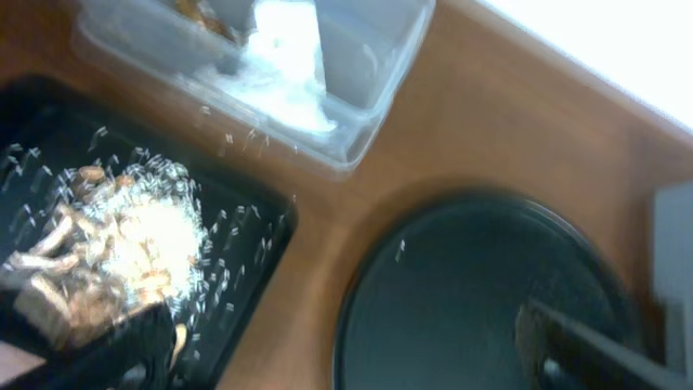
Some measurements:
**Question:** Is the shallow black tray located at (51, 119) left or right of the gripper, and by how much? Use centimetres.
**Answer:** left by 28.1

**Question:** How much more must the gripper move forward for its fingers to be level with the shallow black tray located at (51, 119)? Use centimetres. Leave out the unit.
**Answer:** 25.7

